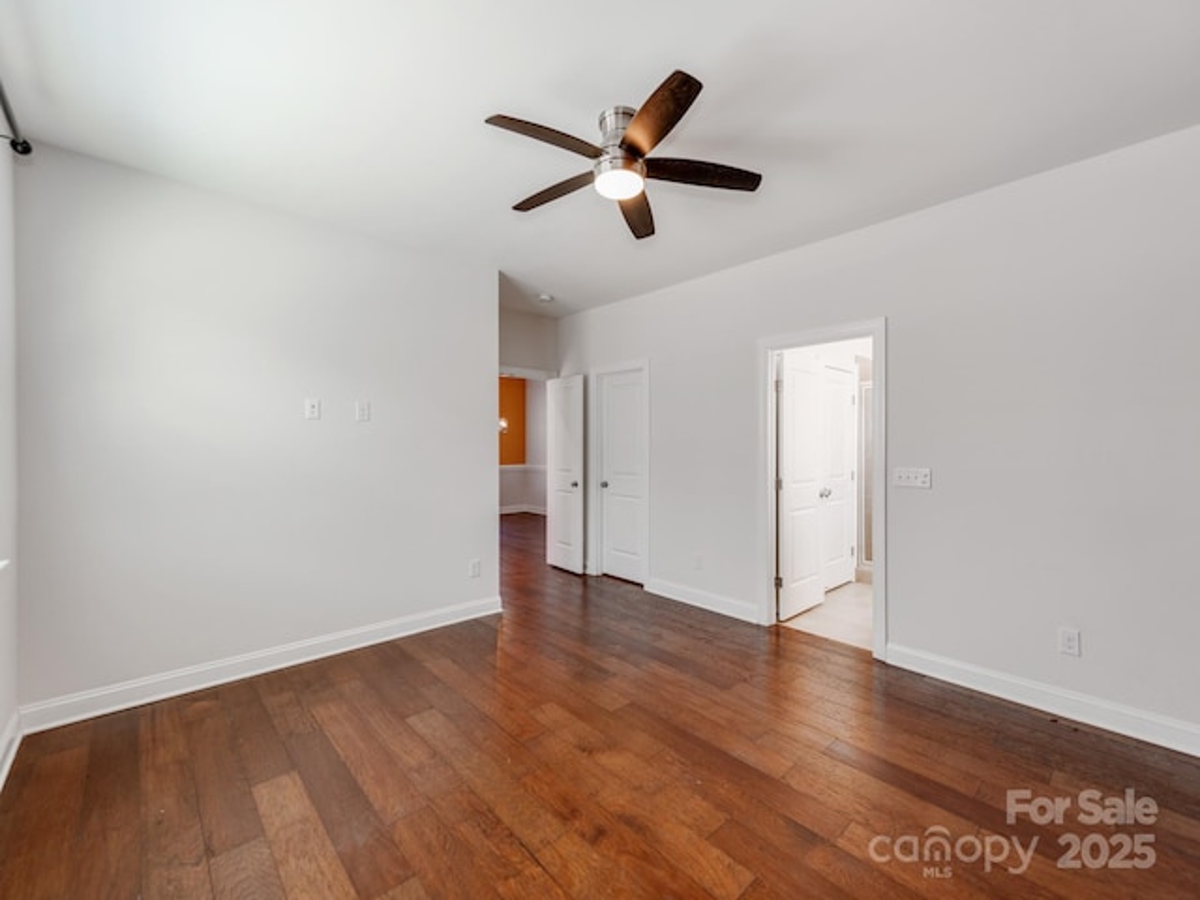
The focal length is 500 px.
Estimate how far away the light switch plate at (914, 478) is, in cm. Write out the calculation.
Opposite edges: (892, 477), (932, 478)
Real size ≈ 24.4 cm
Size in the image = √((932 - 892)² + (478 - 477)²) = 40 px
Depth = focal length · real size / size in the image = 500 · 24.4 / 40 = 305.0 cm
